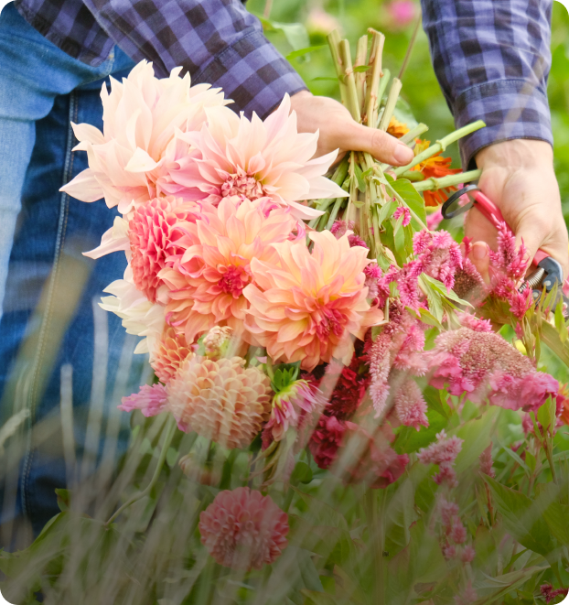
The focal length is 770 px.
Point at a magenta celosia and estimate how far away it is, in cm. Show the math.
Location: (488, 370)
Opposite edges: (432, 350), (554, 394)
Apparent span = sqrt((554 - 432)**2 + (394 - 350)**2) = 130 px
True span ~ 12.4 cm
Depth = focal length * true span / apparent span = 770 * 12.4 / 130 = 73.4 cm
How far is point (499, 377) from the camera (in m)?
0.730
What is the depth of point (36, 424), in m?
0.847
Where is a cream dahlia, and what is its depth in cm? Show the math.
Location: (258, 161)
Opposite edges: (181, 137), (346, 194)
Apparent span = sqrt((346 - 181)**2 + (194 - 137)**2) = 175 px
True span ~ 19.1 cm
Depth = focal length * true span / apparent span = 770 * 19.1 / 175 = 84.0 cm
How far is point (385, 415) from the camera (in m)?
0.745
